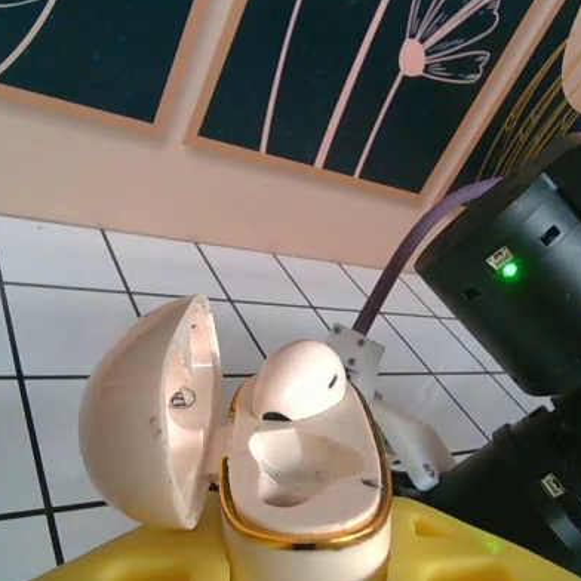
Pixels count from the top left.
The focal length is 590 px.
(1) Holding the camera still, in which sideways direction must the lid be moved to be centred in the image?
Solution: right
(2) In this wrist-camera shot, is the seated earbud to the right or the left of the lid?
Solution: right
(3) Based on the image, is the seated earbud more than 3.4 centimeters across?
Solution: Nope.
